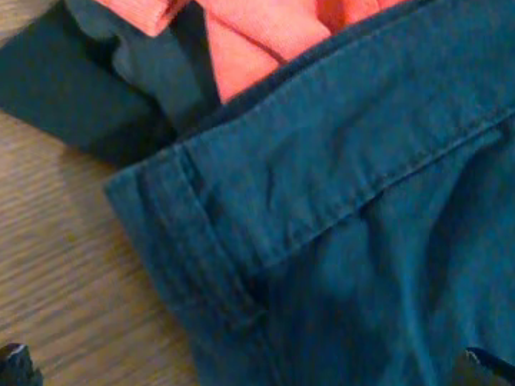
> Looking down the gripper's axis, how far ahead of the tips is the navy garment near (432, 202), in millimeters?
Approximately 37 millimeters.
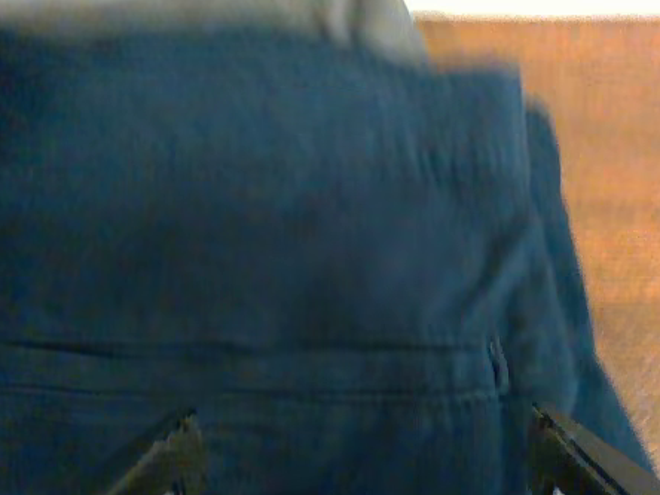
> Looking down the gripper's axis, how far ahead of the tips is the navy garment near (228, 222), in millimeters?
Approximately 105 millimeters.
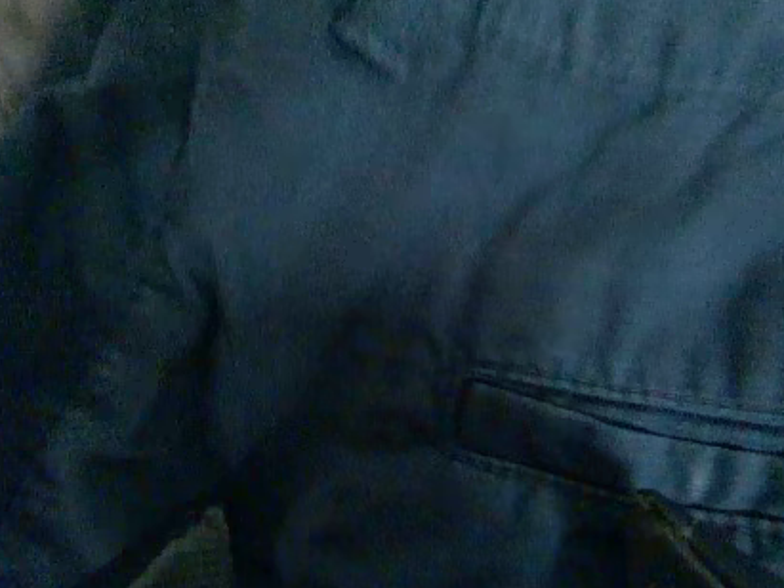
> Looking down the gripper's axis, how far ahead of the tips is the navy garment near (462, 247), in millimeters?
Approximately 37 millimeters.
